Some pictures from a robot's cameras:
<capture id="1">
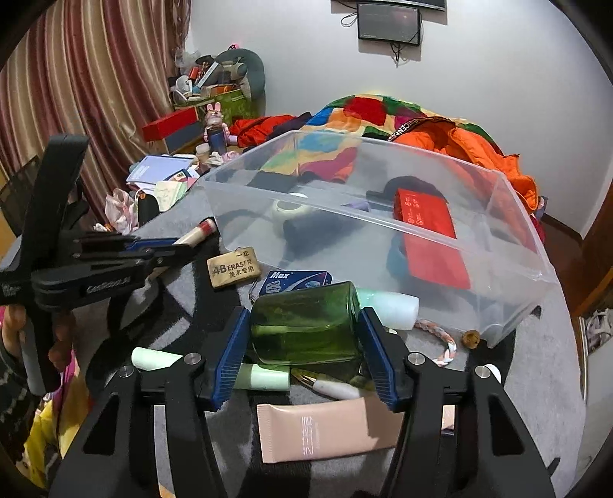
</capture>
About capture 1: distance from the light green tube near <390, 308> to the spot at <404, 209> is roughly 11 cm
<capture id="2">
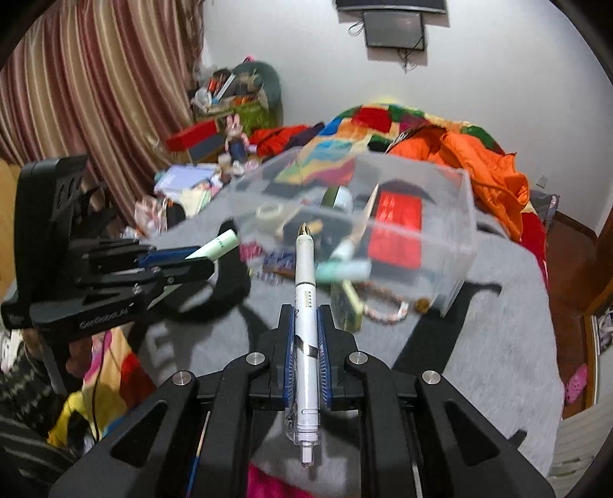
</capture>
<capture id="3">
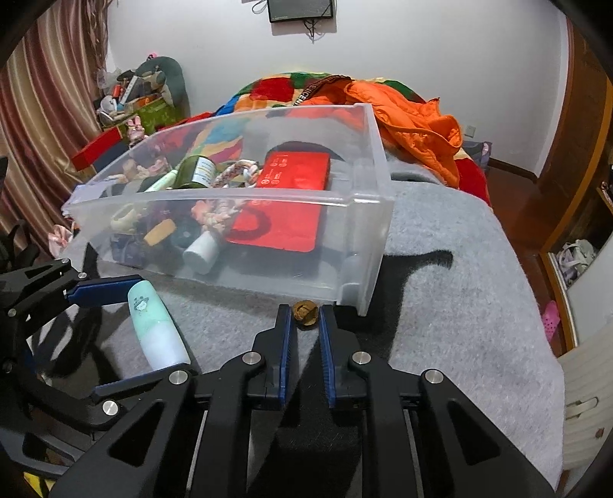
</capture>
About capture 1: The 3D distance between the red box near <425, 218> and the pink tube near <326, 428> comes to 18 cm.
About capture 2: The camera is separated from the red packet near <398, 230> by 16 cm.
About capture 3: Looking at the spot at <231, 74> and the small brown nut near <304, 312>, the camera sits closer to the small brown nut near <304, 312>.
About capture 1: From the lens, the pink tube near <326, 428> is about 9 cm away.
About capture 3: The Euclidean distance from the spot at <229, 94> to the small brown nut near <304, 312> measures 188 cm.
